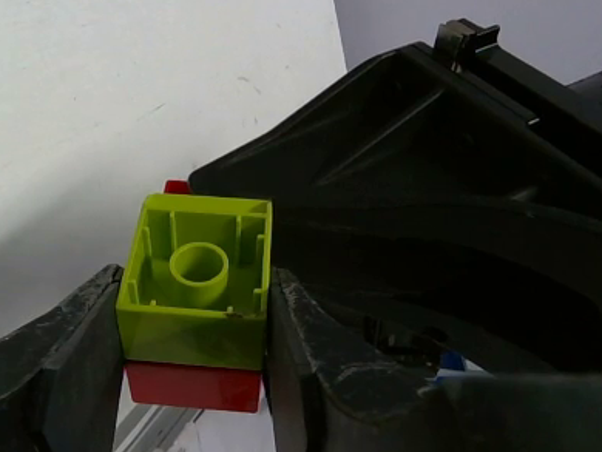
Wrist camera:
Measured from the camera, pixel (155,161) is 38 centimeters away.
The distance between the lens and pixel (167,272) is 14 centimeters.
The z-distance from the camera to pixel (483,141) is 17 centimeters.
The camera sees pixel (537,179) at a depth of 16 centimeters.
The picture puts pixel (287,85) at a depth of 56 centimeters.
Along the camera's viewing axis, pixel (394,309) is 19 centimeters out.
